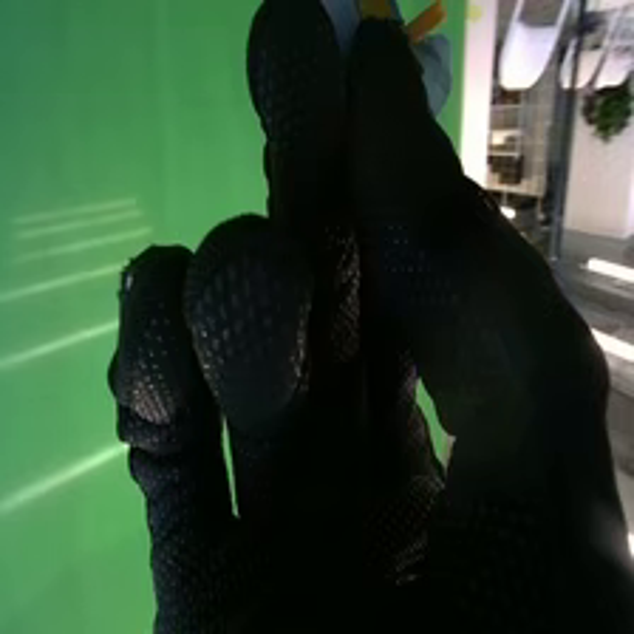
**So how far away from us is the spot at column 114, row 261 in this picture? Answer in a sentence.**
The depth of the spot at column 114, row 261 is 62.5 centimetres.

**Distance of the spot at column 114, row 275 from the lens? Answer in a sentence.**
The spot at column 114, row 275 sits 62.8 centimetres from the camera.

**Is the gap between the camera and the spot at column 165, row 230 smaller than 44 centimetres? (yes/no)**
no

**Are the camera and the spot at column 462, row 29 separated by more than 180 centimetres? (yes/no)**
no

